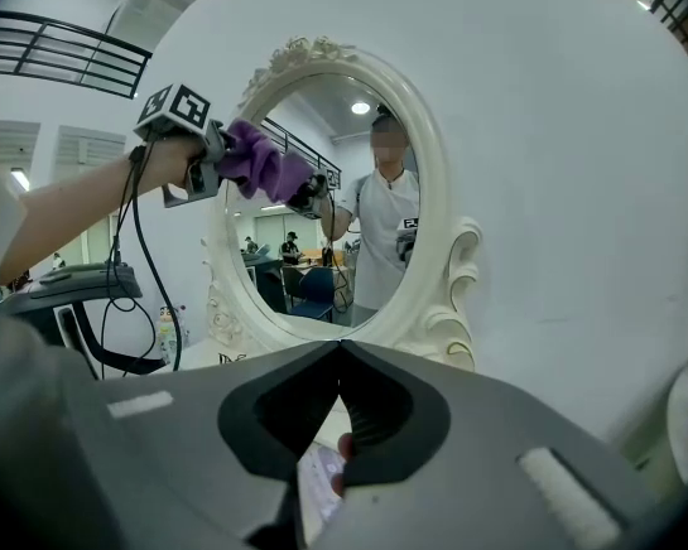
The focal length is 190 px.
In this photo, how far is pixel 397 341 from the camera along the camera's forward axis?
305 mm

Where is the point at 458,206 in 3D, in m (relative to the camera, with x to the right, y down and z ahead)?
(0.160, -0.092, 0.230)

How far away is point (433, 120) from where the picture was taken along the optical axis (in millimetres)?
206

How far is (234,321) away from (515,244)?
1.979ft

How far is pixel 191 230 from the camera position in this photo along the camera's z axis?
463 millimetres

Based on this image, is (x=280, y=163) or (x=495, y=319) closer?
(x=495, y=319)

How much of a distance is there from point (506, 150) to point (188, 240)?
2.522 ft

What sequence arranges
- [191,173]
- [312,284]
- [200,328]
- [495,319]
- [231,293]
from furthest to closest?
[312,284], [200,328], [231,293], [495,319], [191,173]

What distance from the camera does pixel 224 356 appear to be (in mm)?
427

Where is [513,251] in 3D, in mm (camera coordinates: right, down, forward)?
(245, -27, 222)

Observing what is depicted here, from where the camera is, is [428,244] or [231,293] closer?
[428,244]

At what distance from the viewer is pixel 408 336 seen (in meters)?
0.299

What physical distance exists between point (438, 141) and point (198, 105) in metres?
0.331

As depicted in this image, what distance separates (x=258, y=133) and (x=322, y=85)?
0.575 ft

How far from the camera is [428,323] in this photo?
0.275 m

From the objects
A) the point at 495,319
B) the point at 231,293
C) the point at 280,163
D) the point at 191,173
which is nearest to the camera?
the point at 191,173

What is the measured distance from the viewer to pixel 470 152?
0.211 meters

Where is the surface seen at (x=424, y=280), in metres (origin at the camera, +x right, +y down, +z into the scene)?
(0.118, 0.010, 0.268)

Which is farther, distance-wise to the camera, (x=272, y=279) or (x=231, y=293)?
(x=272, y=279)

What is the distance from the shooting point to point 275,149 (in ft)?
0.945

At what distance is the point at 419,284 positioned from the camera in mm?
273

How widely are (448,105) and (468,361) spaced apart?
1.313 feet

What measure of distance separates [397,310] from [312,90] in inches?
18.55
